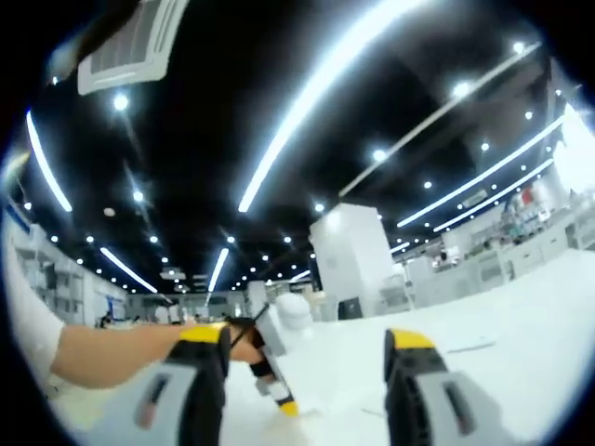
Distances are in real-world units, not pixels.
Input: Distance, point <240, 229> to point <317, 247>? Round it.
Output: Roughly 1.6 m.
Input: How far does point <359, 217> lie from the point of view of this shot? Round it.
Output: Roughly 3.4 m.
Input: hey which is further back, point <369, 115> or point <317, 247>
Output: Point <317, 247>.
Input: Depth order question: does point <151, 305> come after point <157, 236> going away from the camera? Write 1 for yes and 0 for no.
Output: 1
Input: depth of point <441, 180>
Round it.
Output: Roughly 3.5 m.
